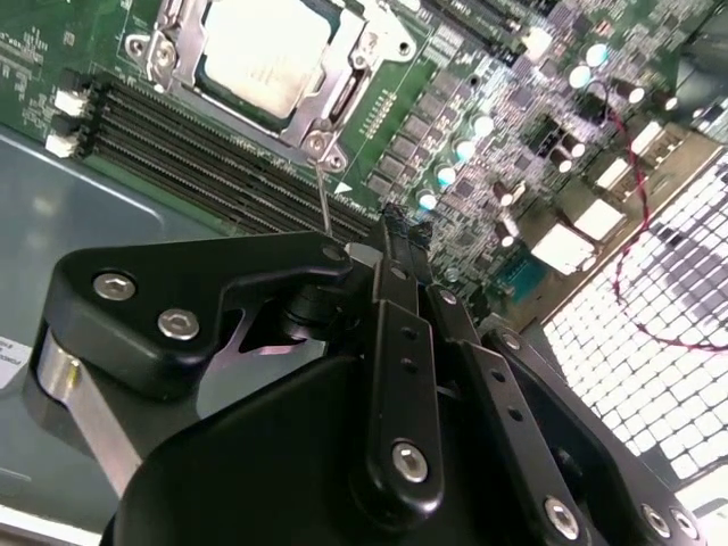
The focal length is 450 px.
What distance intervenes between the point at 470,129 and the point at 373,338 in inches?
5.49

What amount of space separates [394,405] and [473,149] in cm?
15.0

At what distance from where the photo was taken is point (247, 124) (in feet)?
0.645

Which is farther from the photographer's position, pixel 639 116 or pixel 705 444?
pixel 639 116

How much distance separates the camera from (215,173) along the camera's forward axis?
21.0 cm

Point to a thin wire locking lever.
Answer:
(324, 199)

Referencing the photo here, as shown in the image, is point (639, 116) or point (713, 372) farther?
point (639, 116)

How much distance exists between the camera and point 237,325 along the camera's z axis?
94 millimetres

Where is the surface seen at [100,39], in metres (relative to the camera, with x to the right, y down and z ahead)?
(-0.107, -0.095, 0.182)

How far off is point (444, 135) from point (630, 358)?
11.6cm

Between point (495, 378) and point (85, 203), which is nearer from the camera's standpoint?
point (495, 378)

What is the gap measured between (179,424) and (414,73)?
165 mm

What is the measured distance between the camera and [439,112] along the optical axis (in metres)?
0.187

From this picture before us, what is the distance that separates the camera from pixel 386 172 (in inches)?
7.97

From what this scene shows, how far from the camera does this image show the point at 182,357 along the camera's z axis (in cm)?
6.7

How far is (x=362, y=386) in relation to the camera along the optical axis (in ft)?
0.258

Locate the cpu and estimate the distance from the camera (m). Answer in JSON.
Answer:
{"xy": [267, 51], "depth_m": 0.176}

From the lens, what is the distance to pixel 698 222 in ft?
0.527

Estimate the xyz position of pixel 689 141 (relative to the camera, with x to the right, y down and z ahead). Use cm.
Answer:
(13.0, -5.1, 17.7)
